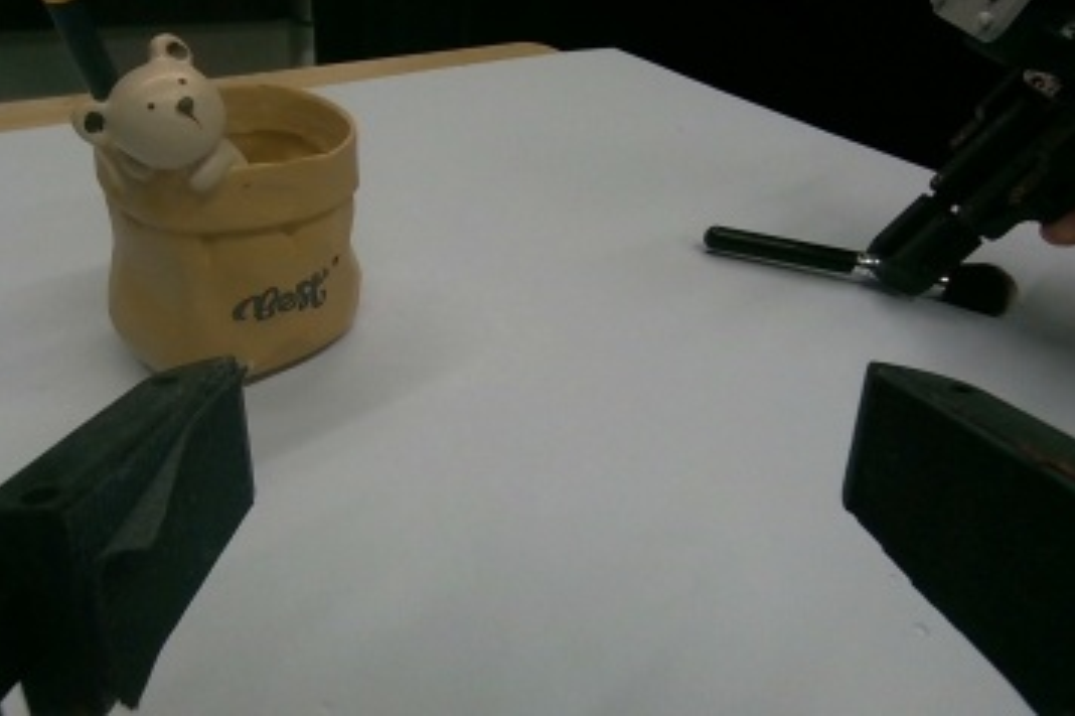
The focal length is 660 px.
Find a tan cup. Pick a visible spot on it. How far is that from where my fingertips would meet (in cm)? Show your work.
Where the fingertips would meet: at (539, 397), depth ≈ 11.4 cm
Tan cup: at (237, 276), depth ≈ 19.5 cm
Forward = object depth − fingertip depth = 19.5 − 11.4 = 8.1 cm
Right of the fingertips ≈ -8.3 cm
Down from the fingertips ≈ -3.1 cm
Straight-line distance = √(forward² + right² + down²) = √(8.1² + (-8.3)² + (-3.1)²) = 12.0 cm
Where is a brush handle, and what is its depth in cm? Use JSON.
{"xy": [729, 240], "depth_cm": 33.3}
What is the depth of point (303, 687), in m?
0.151
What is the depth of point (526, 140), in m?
0.431
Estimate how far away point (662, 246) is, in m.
0.342
